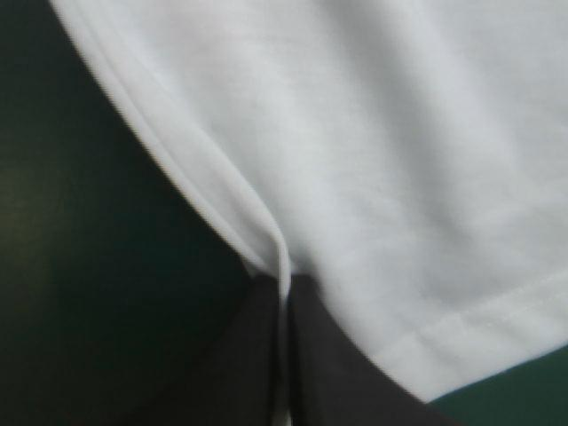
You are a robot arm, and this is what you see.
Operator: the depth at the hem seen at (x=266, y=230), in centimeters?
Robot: I'd say 11.2 cm.
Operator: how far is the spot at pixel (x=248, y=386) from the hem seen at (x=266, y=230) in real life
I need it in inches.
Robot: ~1.9 in
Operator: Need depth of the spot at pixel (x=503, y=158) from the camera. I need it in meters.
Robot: It's about 0.119 m away.
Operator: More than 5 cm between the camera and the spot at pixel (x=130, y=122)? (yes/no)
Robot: yes
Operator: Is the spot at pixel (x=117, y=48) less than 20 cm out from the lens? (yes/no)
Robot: yes
